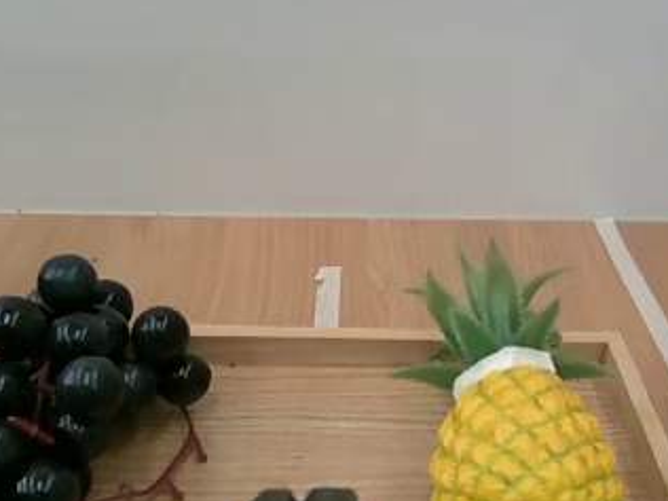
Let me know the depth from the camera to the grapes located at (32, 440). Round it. 26cm
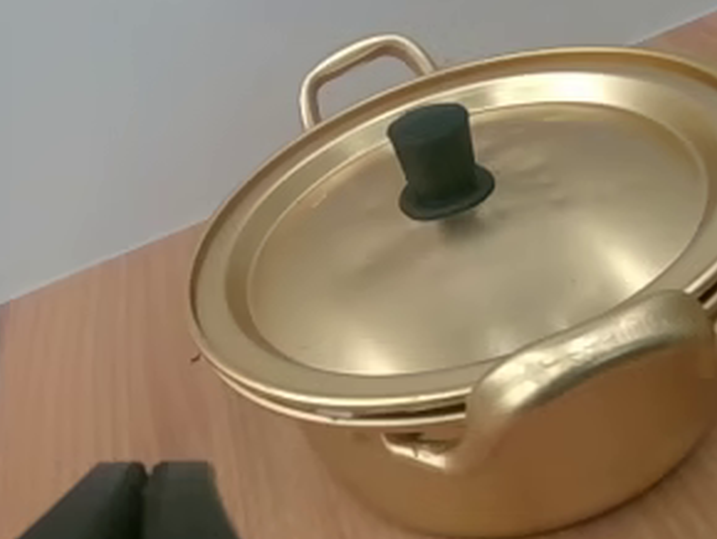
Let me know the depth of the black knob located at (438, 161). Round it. 27cm
